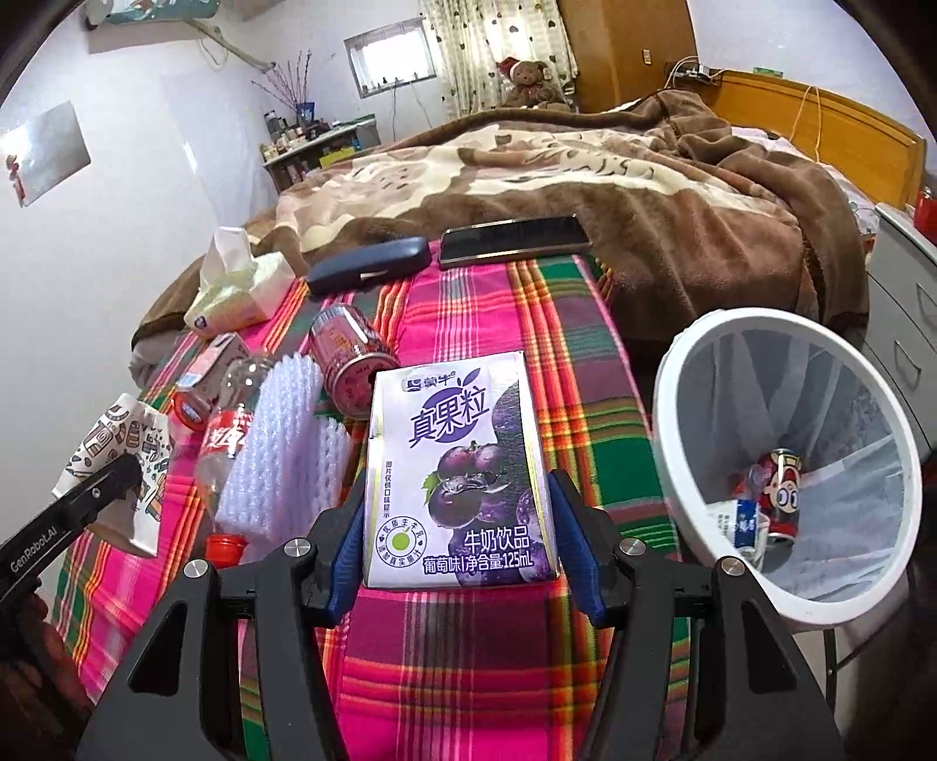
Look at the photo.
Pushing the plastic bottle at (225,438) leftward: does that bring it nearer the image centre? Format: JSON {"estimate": "no"}
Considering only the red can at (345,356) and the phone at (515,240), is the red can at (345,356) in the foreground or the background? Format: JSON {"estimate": "the foreground"}
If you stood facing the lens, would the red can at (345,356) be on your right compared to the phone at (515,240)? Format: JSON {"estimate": "yes"}
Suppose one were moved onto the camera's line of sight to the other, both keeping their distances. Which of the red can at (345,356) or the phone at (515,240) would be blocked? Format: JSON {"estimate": "the phone"}
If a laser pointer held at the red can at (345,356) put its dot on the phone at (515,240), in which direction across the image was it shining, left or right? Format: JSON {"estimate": "right"}
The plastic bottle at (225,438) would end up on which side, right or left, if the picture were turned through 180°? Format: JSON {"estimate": "right"}
